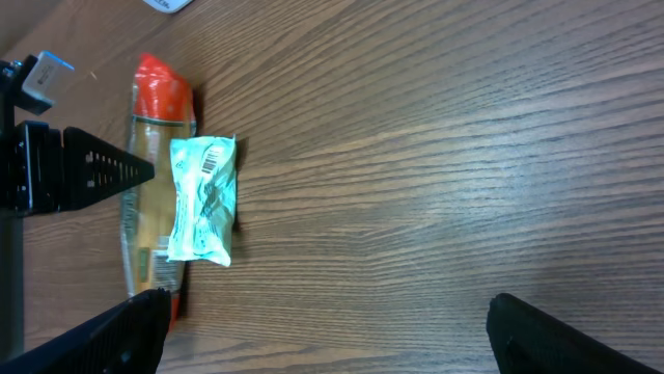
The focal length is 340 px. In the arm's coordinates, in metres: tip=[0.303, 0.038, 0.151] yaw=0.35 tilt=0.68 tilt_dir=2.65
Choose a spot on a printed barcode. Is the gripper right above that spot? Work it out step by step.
Printed barcode: pixel (211, 159)
Going straight down, the gripper lands at: (440, 248)
Offset right in the image ≈ -0.200 m
Offset up in the image ≈ 0.072 m
Image right, in the arm's axes = (cos(yaw), sin(yaw)) = (cos(0.35), sin(0.35)) = (0.939, 0.343)
Image up, in the arm's axes = (-sin(yaw), cos(yaw)) = (-0.343, 0.939)
Move = offset right × image right + offset up × image up = -0.200 × (0.939, 0.343) + 0.072 × (-0.343, 0.939) = (-0.212, -0.001) m
New position = tip + move = (0.303, 0.038) + (-0.212, -0.001) = (0.091, 0.037) m
Length of the move = √((-0.212)² + (-0.001)²) = 0.212 m
Lined up (within 0.02 m)? 0.212 ≥ 0.02, so no
